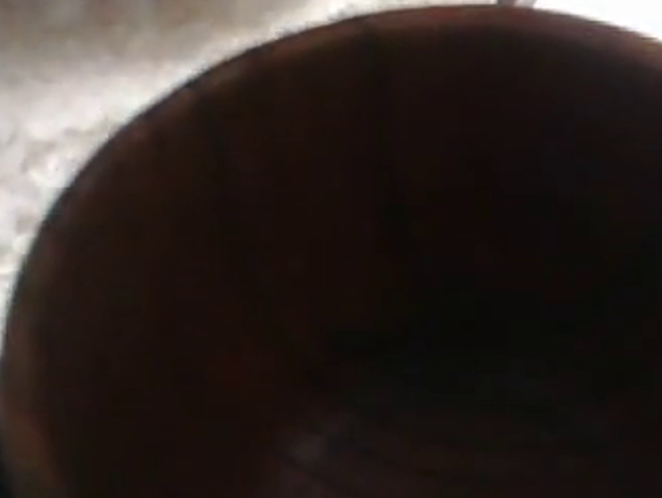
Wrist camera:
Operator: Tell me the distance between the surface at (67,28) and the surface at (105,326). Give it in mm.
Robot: About 36 millimetres apart.
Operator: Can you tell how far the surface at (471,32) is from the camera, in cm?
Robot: 9.9 centimetres from the camera.
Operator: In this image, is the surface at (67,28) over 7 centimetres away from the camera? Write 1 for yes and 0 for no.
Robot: 1
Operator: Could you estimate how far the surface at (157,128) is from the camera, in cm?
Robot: Roughly 9.7 centimetres.
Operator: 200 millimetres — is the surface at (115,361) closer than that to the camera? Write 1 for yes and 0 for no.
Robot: 1
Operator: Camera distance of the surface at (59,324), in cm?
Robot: I'd say 9.1 centimetres.
